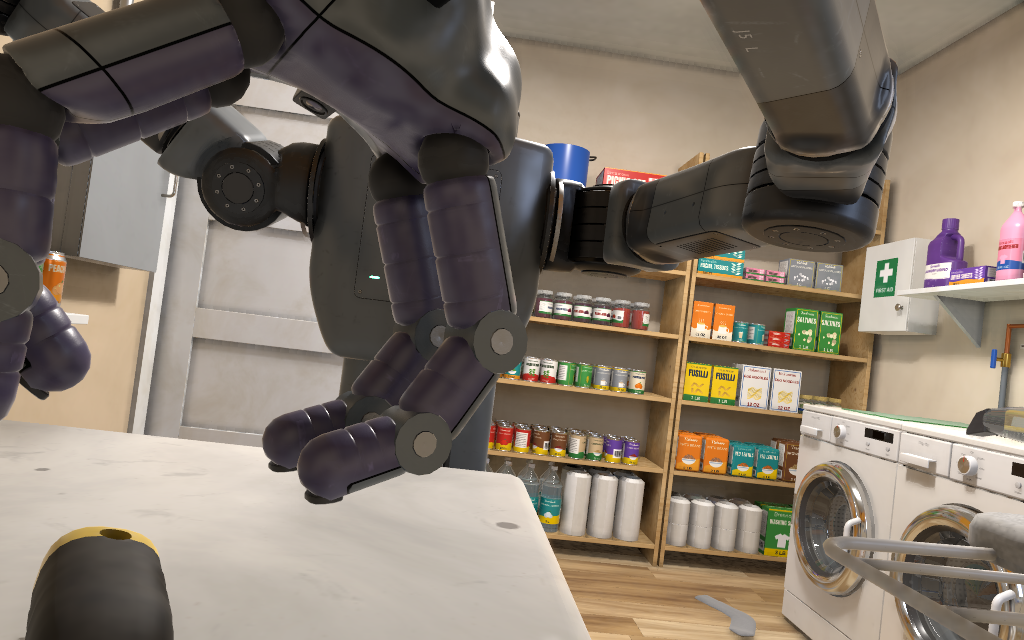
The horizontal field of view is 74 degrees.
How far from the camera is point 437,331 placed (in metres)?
0.255

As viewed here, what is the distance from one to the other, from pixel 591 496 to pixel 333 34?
314.8cm

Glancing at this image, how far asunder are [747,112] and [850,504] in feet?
7.045

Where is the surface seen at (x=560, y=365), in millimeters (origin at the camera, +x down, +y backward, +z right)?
(212, -3143, 226)

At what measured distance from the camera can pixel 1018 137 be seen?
2.548 meters

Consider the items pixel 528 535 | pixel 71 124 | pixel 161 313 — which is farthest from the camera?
pixel 161 313

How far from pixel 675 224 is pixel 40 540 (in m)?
0.585

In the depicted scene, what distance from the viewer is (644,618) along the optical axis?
2.488 meters

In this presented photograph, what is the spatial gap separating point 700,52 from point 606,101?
0.511 metres

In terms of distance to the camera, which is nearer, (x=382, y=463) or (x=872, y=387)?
(x=382, y=463)

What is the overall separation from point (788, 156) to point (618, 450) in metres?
2.790

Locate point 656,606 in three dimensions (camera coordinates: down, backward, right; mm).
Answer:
(1114, -2623, 562)

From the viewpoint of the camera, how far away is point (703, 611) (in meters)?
2.632

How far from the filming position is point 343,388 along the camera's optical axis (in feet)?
3.329

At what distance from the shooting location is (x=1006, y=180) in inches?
101.57

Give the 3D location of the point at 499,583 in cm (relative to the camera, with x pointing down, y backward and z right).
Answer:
(11.4, -29.2, -0.5)

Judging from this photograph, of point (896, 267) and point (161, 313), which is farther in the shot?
point (896, 267)

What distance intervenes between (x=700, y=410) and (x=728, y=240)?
2.972 metres

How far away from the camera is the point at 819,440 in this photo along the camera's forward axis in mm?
2555

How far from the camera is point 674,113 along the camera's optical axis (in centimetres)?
350.8

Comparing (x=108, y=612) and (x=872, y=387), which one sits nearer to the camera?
(x=108, y=612)

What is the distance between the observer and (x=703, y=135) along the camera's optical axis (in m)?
3.518

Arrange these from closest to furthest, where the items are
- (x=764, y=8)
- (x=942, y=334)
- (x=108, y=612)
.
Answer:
(x=108, y=612)
(x=764, y=8)
(x=942, y=334)
